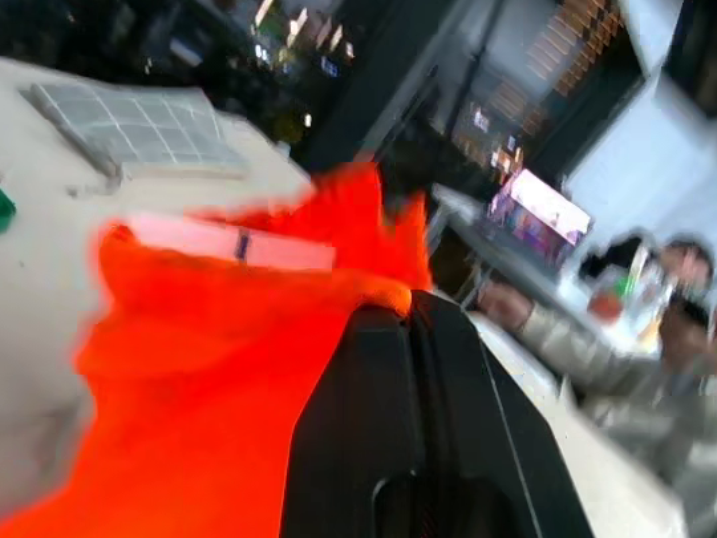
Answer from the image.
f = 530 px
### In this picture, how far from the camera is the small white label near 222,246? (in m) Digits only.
0.120

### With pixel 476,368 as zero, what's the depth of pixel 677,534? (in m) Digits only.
0.470

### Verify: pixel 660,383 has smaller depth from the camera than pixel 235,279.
no

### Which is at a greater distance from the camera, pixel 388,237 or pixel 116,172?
pixel 116,172

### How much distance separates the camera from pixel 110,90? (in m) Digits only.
0.501

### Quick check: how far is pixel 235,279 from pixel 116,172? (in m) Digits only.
0.391

